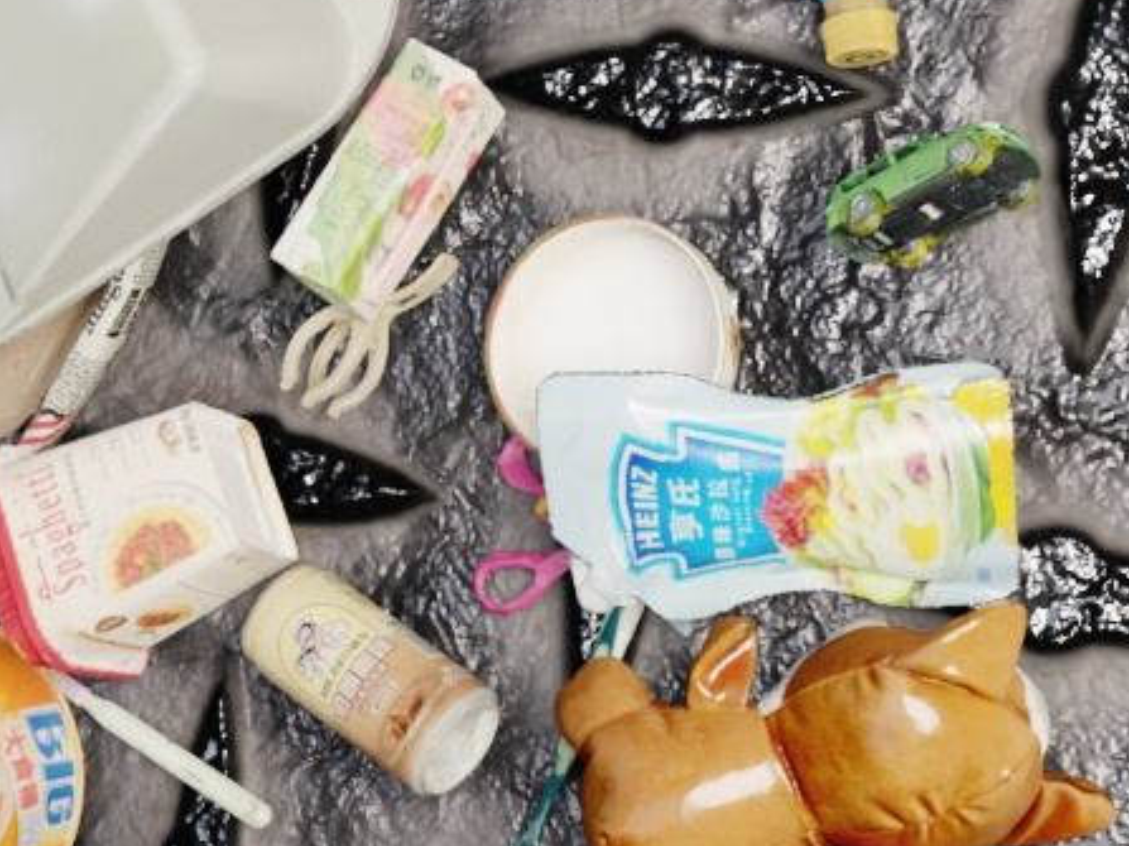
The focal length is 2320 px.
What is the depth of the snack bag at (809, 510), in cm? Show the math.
Opposite edges: (547, 501), (1016, 489)
Real size ≈ 19.2 cm
Size in pixels = √((1016 − 547)² + (501 − 489)²) = 469 px
Depth = focal length × real size ÷ size in pixels = 2320 × 19.2 ÷ 469 = 95.0 cm
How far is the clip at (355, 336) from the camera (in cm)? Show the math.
Opposite edges: (445, 253), (334, 416)
Real size ≈ 9.4 cm
Size in pixels = √((445 − 334)² + (416 − 253)²) = 197 px
Depth = focal length × real size ÷ size in pixels = 2320 × 9.4 ÷ 197 = 110.7 cm
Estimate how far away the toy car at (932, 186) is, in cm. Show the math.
Opposite edges: (832, 245), (1023, 140)
Real size ≈ 9.0 cm
Size in pixels = √((1023 − 832)² + (245 − 140)²) = 218 px
Depth = focal length × real size ÷ size in pixels = 2320 × 9.0 ÷ 218 = 95.8 cm
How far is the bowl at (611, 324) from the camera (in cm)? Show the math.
Opposite edges: (483, 361), (732, 288)
Real size ≈ 11.3 cm
Size in pixels = √((732 − 483)² + (361 − 288)²) = 259 px
Depth = focal length × real size ÷ size in pixels = 2320 × 11.3 ÷ 259 = 101.2 cm
